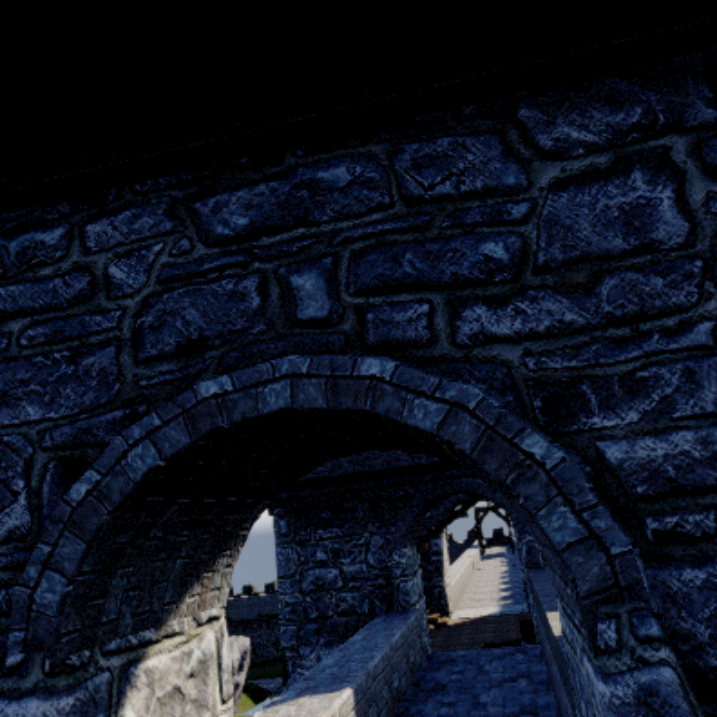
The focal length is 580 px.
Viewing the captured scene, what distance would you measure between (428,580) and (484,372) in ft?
66.7

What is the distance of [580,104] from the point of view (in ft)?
10.9

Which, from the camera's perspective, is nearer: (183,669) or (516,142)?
(516,142)

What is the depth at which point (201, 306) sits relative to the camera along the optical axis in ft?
11.8

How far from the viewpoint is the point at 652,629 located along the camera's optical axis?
248 centimetres

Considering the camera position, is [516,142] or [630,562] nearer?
[630,562]

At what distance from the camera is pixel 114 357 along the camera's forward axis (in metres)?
3.64

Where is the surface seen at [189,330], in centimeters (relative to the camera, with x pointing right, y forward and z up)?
(-102, 356, 17)

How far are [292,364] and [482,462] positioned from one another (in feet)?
3.81

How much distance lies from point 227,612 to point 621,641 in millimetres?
74688

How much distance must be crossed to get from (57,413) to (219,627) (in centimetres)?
242

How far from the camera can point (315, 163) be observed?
12.0ft

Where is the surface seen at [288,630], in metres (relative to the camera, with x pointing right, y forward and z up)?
(-1.73, 14.56, -6.81)

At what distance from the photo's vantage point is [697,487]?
8.81 feet

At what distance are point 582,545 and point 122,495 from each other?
2443 millimetres

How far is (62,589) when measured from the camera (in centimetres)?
322

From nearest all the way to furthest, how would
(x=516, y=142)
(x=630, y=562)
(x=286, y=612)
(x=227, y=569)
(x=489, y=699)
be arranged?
(x=630, y=562) < (x=516, y=142) < (x=227, y=569) < (x=489, y=699) < (x=286, y=612)

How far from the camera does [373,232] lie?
344 centimetres

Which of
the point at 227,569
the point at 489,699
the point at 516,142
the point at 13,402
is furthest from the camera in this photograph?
the point at 489,699

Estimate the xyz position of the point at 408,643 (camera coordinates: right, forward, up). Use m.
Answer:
(1.02, 11.67, -5.76)

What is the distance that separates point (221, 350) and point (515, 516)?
1200 centimetres

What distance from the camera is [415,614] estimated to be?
43.2ft
